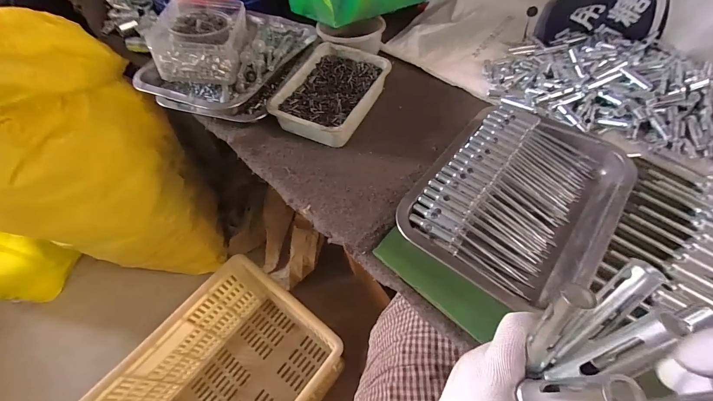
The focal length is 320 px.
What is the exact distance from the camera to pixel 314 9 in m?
0.545

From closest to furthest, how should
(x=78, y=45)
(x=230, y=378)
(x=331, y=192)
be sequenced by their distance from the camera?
(x=331, y=192) → (x=78, y=45) → (x=230, y=378)

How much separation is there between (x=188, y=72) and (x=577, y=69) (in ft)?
1.828

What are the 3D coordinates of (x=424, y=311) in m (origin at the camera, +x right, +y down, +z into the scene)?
(0.068, 0.112, 0.322)

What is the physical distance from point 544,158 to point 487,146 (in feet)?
0.244

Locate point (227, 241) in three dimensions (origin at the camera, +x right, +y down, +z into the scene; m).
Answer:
(-0.397, 0.128, 0.984)

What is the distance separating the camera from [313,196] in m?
0.403

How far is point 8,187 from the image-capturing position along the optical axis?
0.505 meters

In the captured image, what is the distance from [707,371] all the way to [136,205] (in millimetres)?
865

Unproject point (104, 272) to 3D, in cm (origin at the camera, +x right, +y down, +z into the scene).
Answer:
(-84.8, 24.3, 107.4)

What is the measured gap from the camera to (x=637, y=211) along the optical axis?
36.3cm

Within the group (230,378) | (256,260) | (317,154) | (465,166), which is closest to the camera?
(465,166)

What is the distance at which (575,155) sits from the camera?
1.271 ft

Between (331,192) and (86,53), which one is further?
(86,53)

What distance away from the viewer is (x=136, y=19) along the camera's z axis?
625 mm

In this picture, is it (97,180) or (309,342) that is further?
(309,342)

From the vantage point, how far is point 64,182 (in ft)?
1.880

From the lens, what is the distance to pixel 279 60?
484 millimetres

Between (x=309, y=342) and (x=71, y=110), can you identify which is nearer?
(x=71, y=110)

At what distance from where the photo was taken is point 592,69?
462mm

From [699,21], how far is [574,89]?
21.1 cm

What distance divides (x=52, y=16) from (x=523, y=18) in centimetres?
81.8

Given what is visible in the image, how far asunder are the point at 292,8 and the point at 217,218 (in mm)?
654
